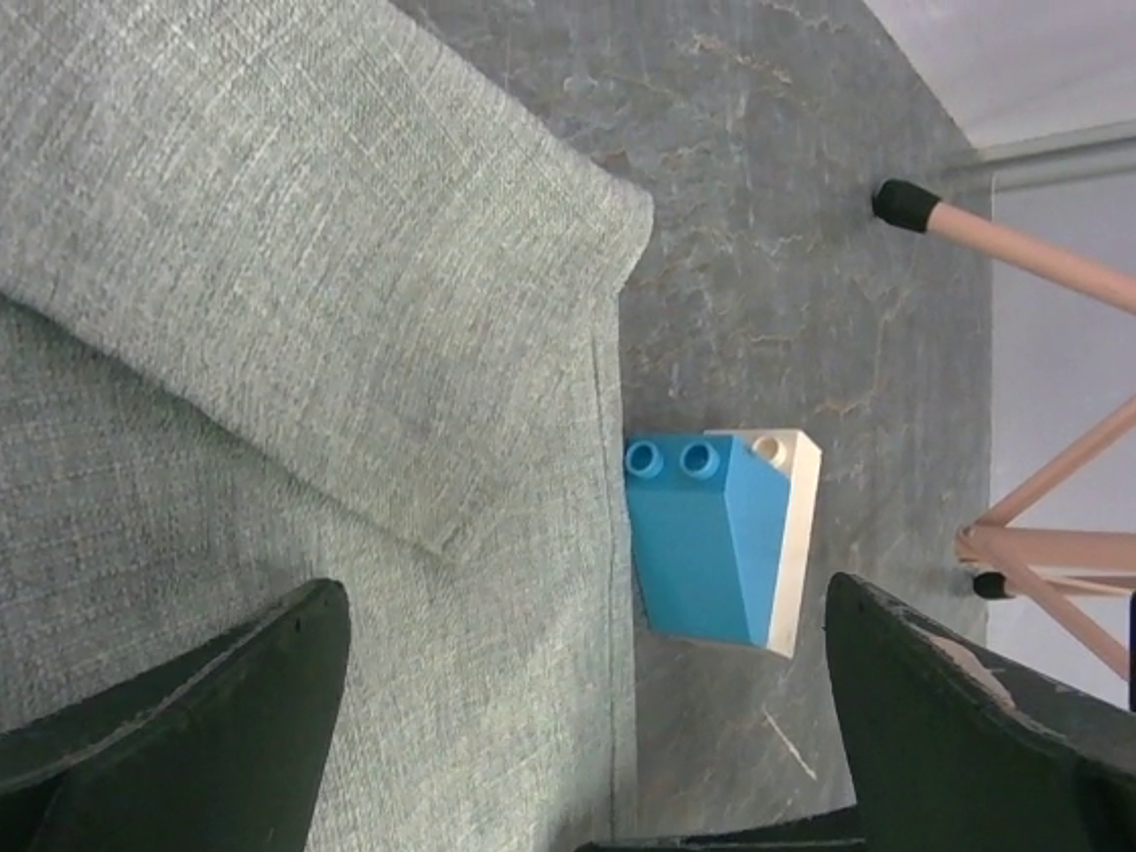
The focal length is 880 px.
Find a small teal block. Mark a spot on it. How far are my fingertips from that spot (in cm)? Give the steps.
Where the fingertips would meet: at (582, 599), depth ≈ 14.9 cm
Small teal block: at (708, 495), depth ≈ 21.8 cm
Forward = object depth − fingertip depth = 21.8 − 14.9 = 6.9 cm
Right of the fingertips ≈ 3.1 cm
Down from the fingertips ≈ -1.7 cm
Total distance = √(forward² + right² + down²) = √(6.9² + 3.1² + (-1.7)²) = 7.8 cm
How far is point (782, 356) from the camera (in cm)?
31.6
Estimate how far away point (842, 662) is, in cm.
13.7
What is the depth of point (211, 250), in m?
0.14
